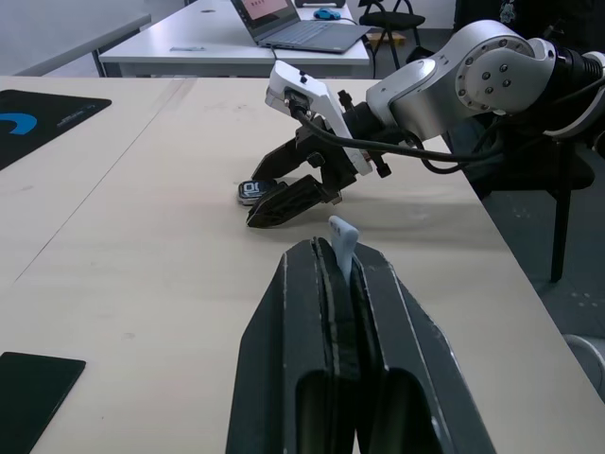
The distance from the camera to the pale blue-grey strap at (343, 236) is 8 centimeters.
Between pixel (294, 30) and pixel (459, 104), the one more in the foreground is pixel (459, 104).
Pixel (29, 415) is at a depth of 22 centimeters.
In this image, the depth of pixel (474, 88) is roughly 29 centimeters.
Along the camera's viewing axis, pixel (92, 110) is 60 centimeters out.
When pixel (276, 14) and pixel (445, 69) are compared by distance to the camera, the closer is pixel (445, 69).
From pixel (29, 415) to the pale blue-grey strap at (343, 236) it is 25 centimeters.
